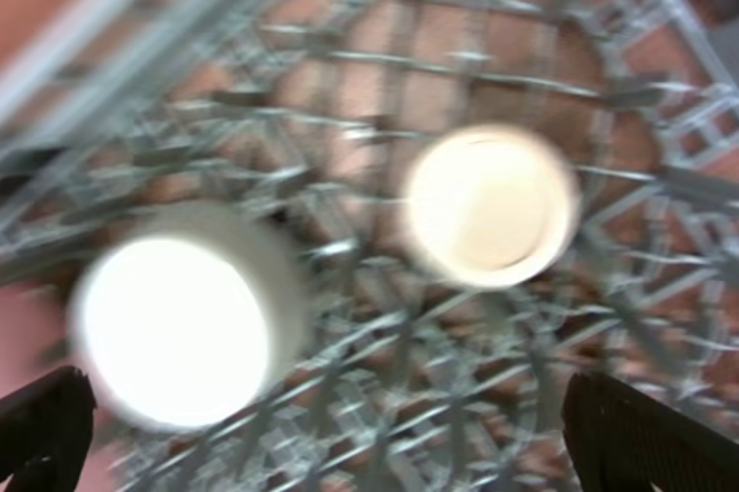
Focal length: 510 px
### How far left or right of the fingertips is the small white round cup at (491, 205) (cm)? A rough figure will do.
Measured sideways from the fingers, the position of the small white round cup at (491, 205) is 6 cm to the right.

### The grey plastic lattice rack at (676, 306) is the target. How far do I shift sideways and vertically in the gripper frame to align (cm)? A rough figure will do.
Aligning the claw with the grey plastic lattice rack at (676, 306) in the gripper's own frame takes 19 cm to the right and 9 cm down.

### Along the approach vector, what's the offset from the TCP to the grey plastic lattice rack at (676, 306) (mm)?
Depth-wise, along the approach, the grey plastic lattice rack at (676, 306) lies in front of the fingers by 153 mm.

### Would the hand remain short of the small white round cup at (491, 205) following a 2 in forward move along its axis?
Yes

